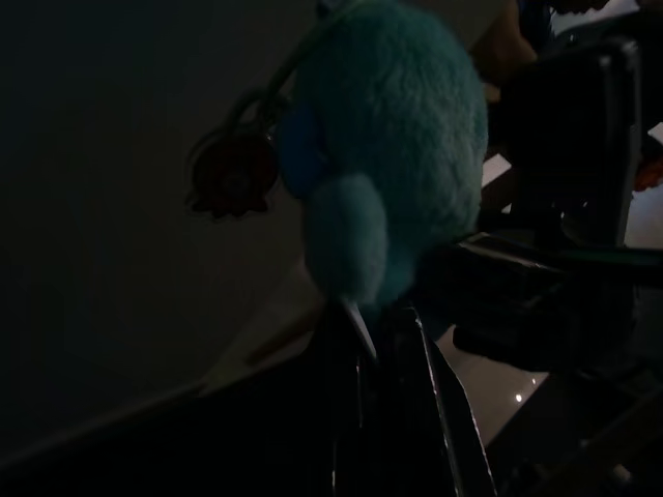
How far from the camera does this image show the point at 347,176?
90 millimetres

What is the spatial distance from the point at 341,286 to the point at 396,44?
0.057 meters

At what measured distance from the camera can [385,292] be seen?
95 mm

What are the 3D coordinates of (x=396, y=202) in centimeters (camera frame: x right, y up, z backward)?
(1.4, 1.0, -9.5)

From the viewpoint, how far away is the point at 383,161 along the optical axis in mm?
93

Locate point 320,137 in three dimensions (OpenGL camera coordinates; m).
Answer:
(-0.003, 0.025, -0.095)

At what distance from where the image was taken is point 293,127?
9.6 centimetres

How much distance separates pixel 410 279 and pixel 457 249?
0.017 m

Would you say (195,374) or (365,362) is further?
(195,374)

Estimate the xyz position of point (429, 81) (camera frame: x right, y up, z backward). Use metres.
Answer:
(0.022, 0.038, -0.097)

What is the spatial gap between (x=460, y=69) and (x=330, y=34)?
0.033 m

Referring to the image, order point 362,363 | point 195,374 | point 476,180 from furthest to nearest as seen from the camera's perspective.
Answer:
point 195,374
point 476,180
point 362,363

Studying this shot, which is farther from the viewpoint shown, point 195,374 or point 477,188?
point 195,374

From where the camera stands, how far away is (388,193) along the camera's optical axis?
0.094 meters

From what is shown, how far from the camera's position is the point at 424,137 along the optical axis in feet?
0.314

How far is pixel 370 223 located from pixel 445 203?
0.084 ft

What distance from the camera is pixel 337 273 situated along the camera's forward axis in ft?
0.273

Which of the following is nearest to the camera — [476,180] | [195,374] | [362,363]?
[362,363]

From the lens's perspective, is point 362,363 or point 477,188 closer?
point 362,363

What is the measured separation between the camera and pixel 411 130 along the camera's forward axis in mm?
94

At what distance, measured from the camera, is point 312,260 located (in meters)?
0.086
